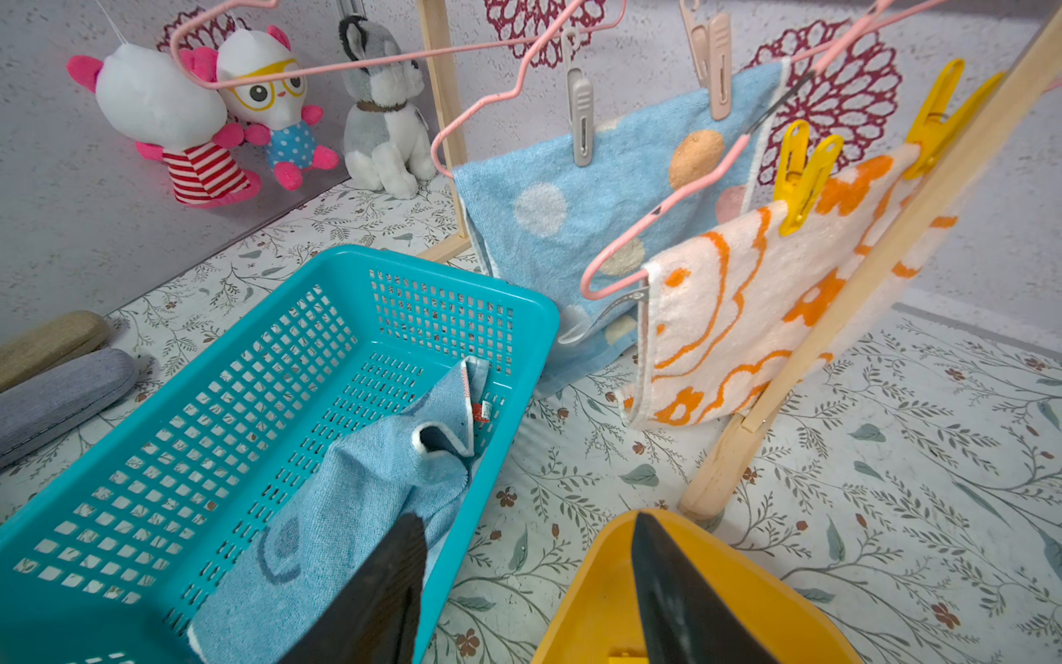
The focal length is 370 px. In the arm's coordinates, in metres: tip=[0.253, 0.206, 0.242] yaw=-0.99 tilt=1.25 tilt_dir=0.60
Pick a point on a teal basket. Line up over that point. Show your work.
Teal basket: at (436, 269)
Where the gripper would land: (544, 640)
Error right in the image ≈ -0.097 m
Error up in the image ≈ 0.261 m
Image right, in the arm's axes = (cos(yaw), sin(yaw)) = (cos(-0.99), sin(-0.99)) = (0.549, -0.836)
Image up, in the arm's axes = (-sin(yaw), cos(yaw)) = (0.836, 0.549)
Move = error right · image right + error up · image up = -0.097 · (0.549, -0.836) + 0.261 · (0.836, 0.549) = (0.165, 0.224) m
Goal = tip + move = (0.253, 0.206) + (0.165, 0.224) = (0.418, 0.430) m
Length of the move = √(0.165² + 0.224²) = 0.278 m
Already lined up (within 0.02 m)? 0.278 ≥ 0.02, so no
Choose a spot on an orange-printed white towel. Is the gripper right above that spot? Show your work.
Orange-printed white towel: at (748, 299)
Where the gripper would land: (544, 640)
Error right in the image ≈ 0.142 m
Error up in the image ≈ 0.156 m
Image right, in the arm's axes = (cos(yaw), sin(yaw)) = (cos(-0.99), sin(-0.99)) = (0.549, -0.836)
Image up, in the arm's axes = (-sin(yaw), cos(yaw)) = (0.836, 0.549)
Move = error right · image right + error up · image up = 0.142 · (0.549, -0.836) + 0.156 · (0.836, 0.549) = (0.208, -0.033) m
Goal = tip + move = (0.253, 0.206) + (0.208, -0.033) = (0.461, 0.173) m
Length of the move = √(0.208² + (-0.033)²) = 0.211 m
Lined up (within 0.02 m)? 0.211 ≥ 0.02, so no
